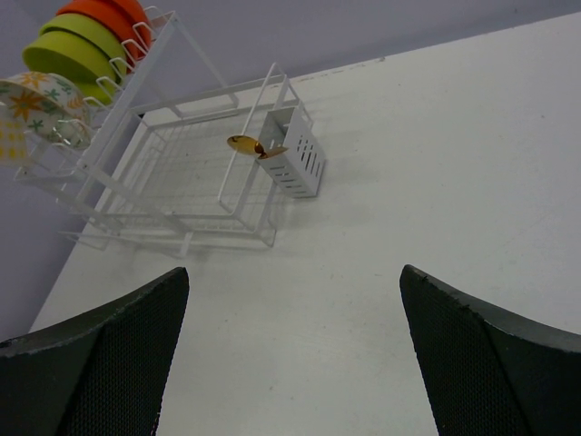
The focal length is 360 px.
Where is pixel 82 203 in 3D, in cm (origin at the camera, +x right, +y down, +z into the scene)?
(-36.2, -3.3, 59.4)

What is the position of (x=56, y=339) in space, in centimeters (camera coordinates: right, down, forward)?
(-5.3, 2.5, 7.7)

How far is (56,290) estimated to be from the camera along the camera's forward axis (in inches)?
29.72

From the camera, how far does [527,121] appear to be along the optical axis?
0.466 m

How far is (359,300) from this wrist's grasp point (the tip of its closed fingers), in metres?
0.319

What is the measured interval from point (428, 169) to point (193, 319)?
413 millimetres

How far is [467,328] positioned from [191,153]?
75.8 centimetres

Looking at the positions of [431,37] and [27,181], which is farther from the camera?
[431,37]

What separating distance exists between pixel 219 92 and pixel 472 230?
48.9 centimetres

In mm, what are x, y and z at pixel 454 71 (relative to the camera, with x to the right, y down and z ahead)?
(249, -243, 564)

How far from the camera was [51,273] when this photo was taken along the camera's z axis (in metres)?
0.797

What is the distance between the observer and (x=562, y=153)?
42.6 centimetres

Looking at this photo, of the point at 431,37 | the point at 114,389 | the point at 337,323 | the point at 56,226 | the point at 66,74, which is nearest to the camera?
the point at 114,389

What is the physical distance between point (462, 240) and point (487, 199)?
0.205ft

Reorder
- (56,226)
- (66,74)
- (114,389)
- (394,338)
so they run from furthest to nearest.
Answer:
(56,226), (66,74), (394,338), (114,389)

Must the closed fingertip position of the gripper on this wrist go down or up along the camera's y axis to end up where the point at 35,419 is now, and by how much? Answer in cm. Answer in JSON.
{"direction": "down", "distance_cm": 1.8}

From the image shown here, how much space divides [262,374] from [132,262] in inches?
14.81

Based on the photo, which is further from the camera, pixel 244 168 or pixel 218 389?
pixel 244 168

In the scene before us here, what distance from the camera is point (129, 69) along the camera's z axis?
1.759ft

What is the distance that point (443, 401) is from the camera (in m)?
0.109

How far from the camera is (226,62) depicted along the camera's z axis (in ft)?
2.530

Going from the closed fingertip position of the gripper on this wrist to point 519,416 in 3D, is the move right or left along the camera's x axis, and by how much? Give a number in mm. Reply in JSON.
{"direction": "right", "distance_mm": 47}

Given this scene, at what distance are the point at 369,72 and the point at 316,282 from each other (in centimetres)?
40.8

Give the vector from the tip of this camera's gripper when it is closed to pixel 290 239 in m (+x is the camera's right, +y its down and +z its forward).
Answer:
(-0.011, 0.006, 0.394)

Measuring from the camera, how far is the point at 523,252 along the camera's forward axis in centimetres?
39.2

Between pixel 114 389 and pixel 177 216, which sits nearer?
pixel 114 389

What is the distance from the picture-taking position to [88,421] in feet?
0.259
